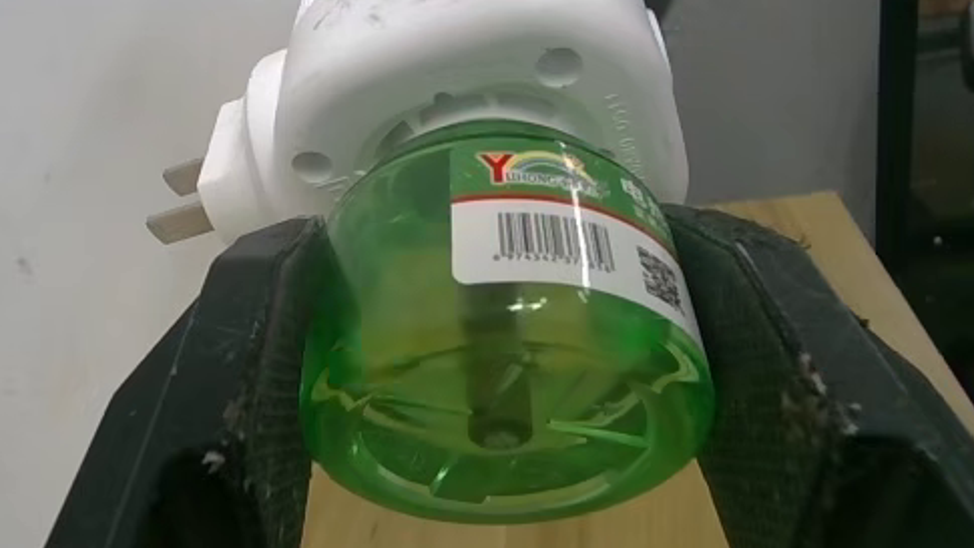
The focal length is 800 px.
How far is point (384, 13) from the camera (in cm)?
10.0
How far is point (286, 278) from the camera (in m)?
0.081
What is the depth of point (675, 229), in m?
0.090
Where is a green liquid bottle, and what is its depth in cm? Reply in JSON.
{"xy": [509, 362], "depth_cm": 7.4}
